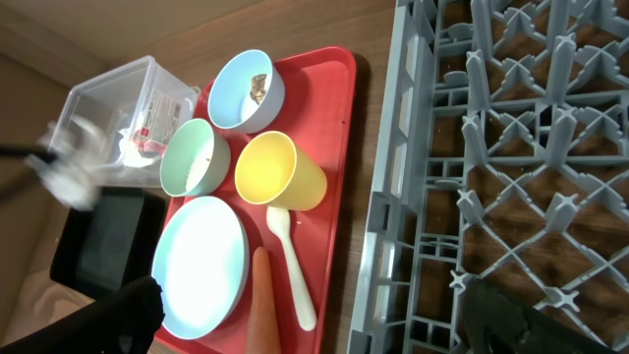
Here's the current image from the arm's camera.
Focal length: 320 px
pixel (500,55) distance from the rack at (511,147) - 94 mm.
the rack at (511,147) depth value - 271 mm.
pixel (279,302) distance from viewpoint - 358 mm.
